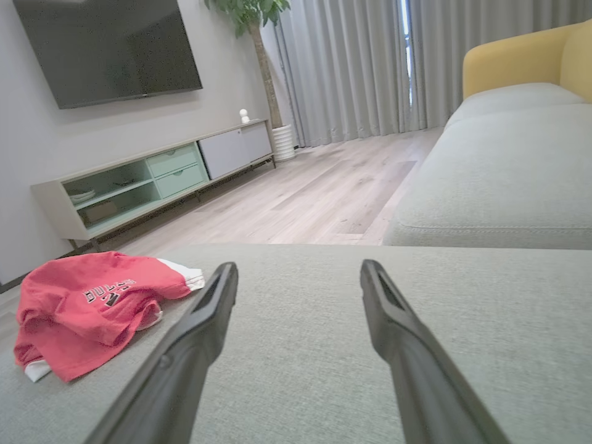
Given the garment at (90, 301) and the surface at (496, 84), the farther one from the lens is the surface at (496, 84).
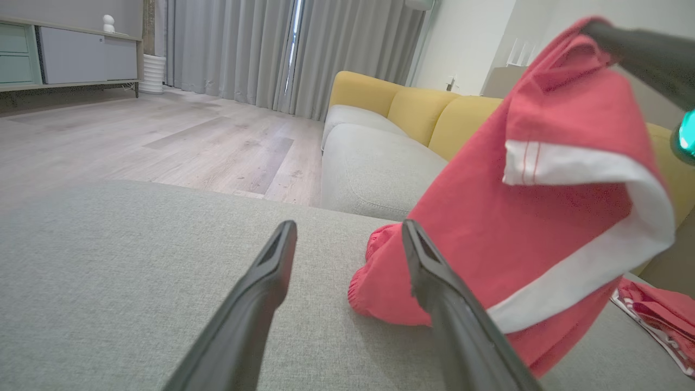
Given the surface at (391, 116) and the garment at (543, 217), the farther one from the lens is the surface at (391, 116).
